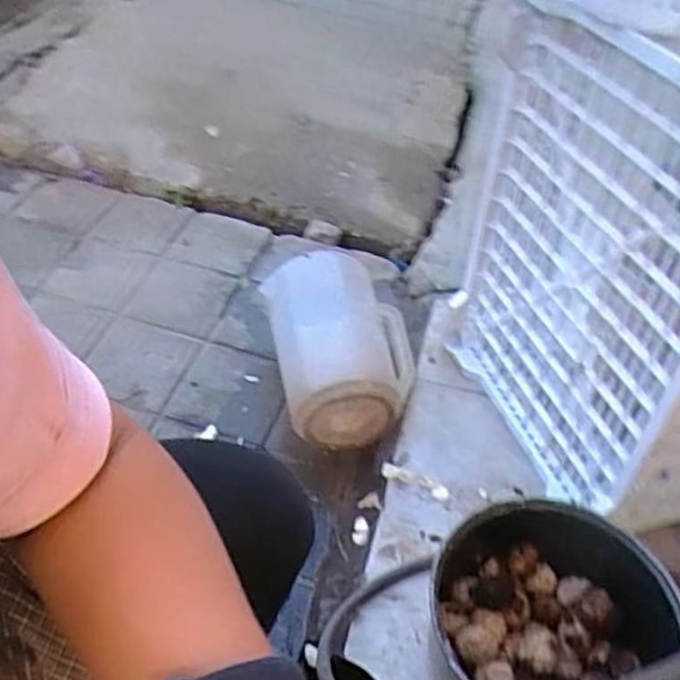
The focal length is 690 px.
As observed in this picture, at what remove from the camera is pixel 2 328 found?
263 mm

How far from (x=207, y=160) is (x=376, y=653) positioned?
76.1 cm

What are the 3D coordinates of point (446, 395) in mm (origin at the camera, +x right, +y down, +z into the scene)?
(140, 74, 914)

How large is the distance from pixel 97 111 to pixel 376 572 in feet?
2.763

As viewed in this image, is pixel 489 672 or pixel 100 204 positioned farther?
pixel 100 204

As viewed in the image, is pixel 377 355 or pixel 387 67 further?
pixel 387 67

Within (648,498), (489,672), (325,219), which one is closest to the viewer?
(489,672)

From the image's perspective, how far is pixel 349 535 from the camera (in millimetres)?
804

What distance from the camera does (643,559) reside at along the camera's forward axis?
62.2 cm

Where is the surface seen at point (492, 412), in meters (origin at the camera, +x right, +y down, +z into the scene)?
(0.197, 0.094, 0.896)

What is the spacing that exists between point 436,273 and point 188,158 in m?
0.434

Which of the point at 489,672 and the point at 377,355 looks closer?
the point at 489,672

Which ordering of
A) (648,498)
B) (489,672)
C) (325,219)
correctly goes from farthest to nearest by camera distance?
(325,219) → (648,498) → (489,672)

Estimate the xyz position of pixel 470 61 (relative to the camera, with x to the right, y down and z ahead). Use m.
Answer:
(0.193, -0.412, 1.032)

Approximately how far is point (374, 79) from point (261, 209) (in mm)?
268

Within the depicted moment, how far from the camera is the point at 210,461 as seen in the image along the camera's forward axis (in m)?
0.458

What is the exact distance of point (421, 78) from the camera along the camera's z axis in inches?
41.73

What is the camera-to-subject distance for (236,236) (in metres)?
1.091

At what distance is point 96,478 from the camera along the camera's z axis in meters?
0.346

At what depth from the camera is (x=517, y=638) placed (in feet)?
2.220

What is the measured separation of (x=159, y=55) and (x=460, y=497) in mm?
830

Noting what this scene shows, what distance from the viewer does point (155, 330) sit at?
972mm

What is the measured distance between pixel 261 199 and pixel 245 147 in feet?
0.284
